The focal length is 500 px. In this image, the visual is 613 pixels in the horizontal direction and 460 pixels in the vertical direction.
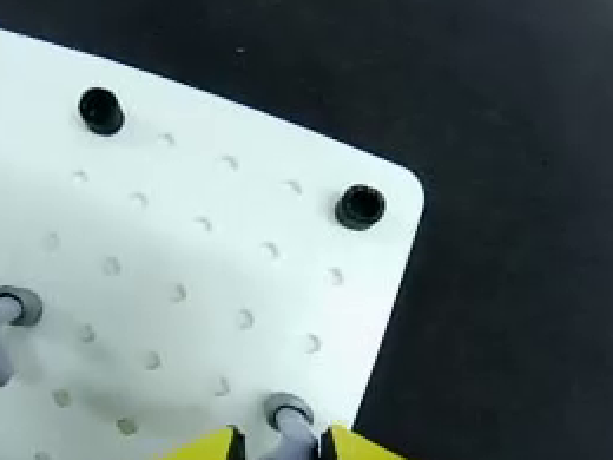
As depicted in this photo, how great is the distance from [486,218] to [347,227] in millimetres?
51

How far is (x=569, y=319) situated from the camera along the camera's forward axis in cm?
15.9

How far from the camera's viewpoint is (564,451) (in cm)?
14.8

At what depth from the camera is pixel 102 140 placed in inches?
5.51

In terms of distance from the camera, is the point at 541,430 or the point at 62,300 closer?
the point at 62,300

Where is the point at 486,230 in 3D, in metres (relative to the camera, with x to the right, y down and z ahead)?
(0.060, 0.000, 0.159)

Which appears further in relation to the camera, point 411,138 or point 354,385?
point 411,138

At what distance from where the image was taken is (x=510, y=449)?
0.476 ft

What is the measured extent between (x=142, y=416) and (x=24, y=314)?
0.043 m

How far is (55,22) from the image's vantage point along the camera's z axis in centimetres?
14.9

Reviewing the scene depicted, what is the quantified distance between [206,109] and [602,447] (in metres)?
0.185

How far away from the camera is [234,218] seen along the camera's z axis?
14.2cm

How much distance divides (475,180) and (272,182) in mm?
69

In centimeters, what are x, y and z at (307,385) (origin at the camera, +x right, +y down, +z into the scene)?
(0.0, 4.4, 13.6)

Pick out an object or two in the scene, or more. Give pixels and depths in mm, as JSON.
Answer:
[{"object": "earbud", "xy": [288, 451], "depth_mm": 111}]

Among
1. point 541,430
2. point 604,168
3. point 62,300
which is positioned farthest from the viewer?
point 604,168

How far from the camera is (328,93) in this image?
6.29 inches

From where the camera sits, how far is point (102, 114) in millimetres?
133
